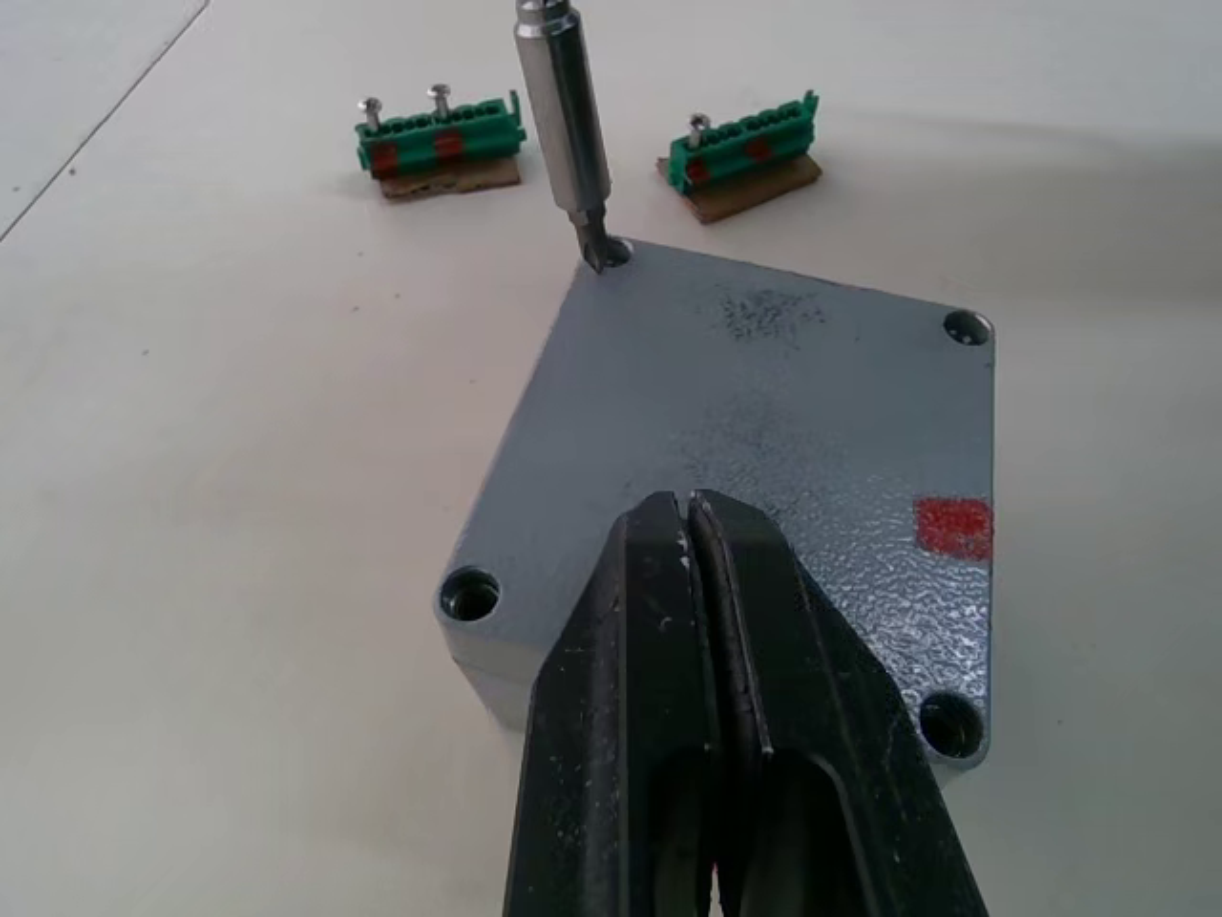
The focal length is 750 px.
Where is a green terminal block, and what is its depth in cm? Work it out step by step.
Location: (757, 142)
Endpoints: (666, 170), (813, 120)
Apparent size = √((813 − 666)² + (170 − 120)²) = 155 px
True size ≈ 4.5 cm
Depth = focal length × true size ÷ apparent size = 750 × 4.5 ÷ 155 = 21.8 cm
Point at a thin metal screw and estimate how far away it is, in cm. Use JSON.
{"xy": [697, 123], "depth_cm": 20.1}
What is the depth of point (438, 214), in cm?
21.3
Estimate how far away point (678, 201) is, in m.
0.22
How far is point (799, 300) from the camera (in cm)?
12.5
